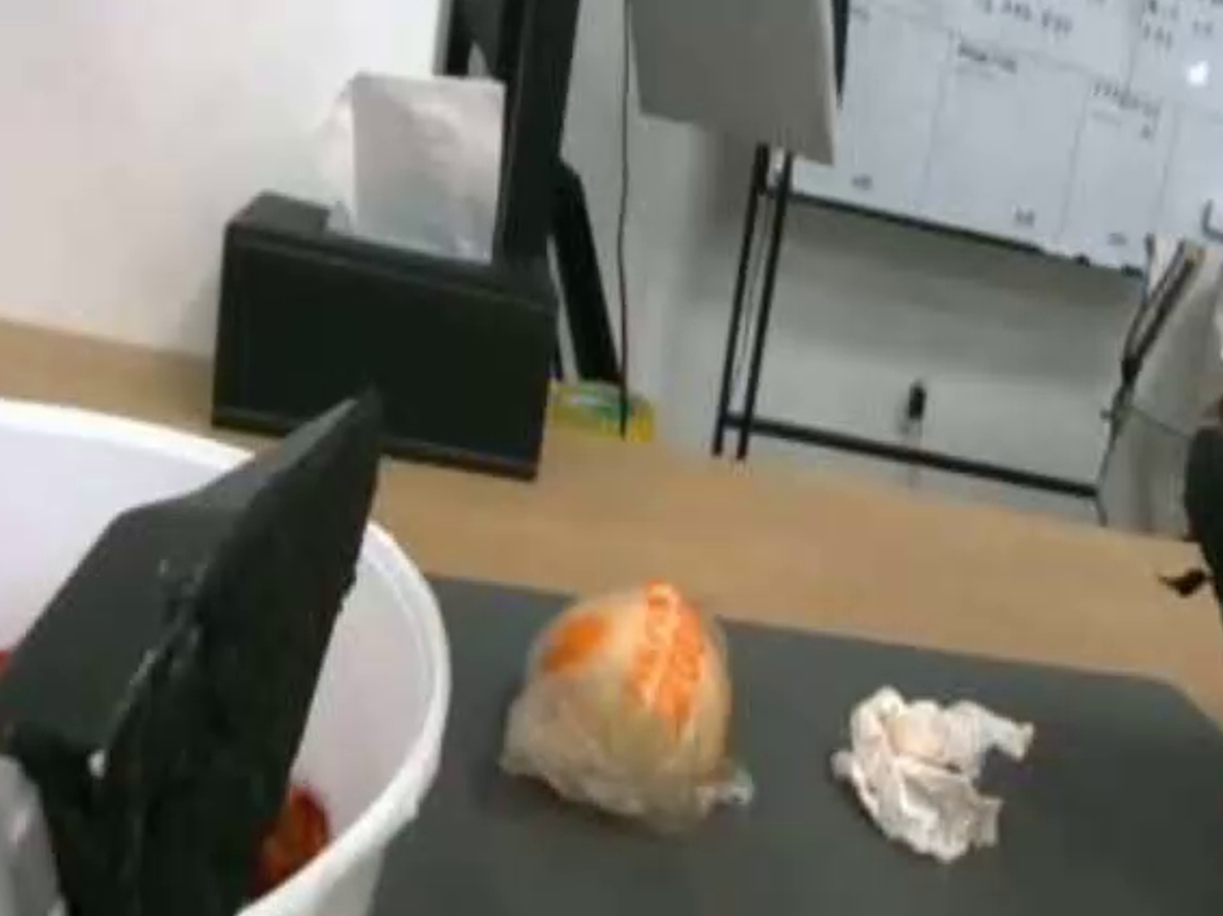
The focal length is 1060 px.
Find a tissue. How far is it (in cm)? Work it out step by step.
Location: (925, 765)
Opposite edges: (899, 843), (948, 702)
Size in the image = sqrt((948 - 899)**2 + (843 - 702)**2) = 149 px
Actual size ~ 6.1 cm
Distance = focal length * actual size / size in the image = 1060 * 6.1 / 149 = 43.4 cm
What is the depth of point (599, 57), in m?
2.85
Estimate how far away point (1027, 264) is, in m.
3.35
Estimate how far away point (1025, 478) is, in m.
3.50
